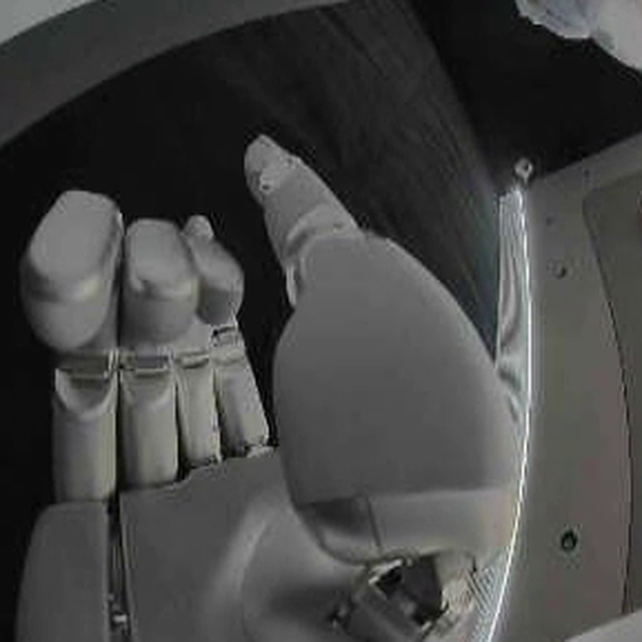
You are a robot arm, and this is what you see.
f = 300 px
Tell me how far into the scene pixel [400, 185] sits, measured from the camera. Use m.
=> Approx. 1.32 m
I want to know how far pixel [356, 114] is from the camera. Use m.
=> Approx. 1.11 m
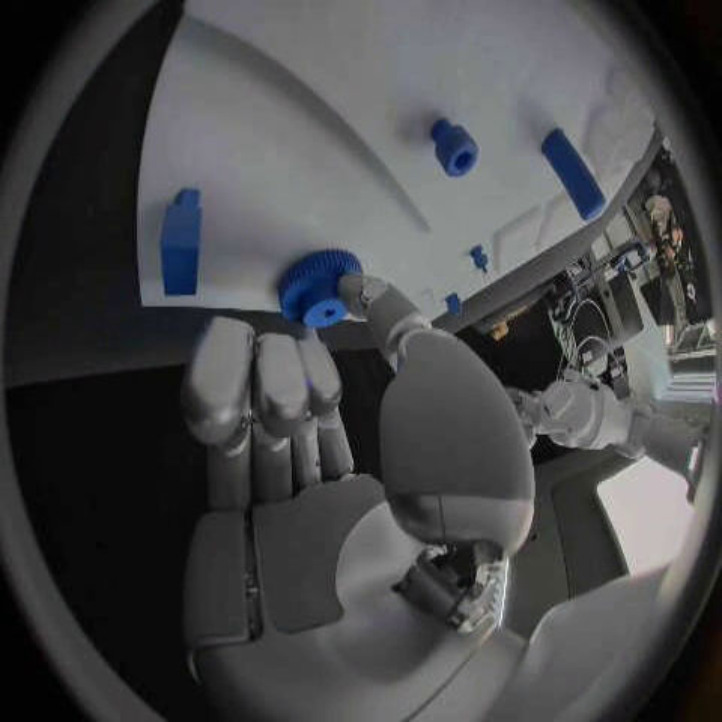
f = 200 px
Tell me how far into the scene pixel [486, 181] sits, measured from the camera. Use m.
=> Approx. 0.09 m
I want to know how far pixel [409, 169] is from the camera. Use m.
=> Approx. 0.08 m
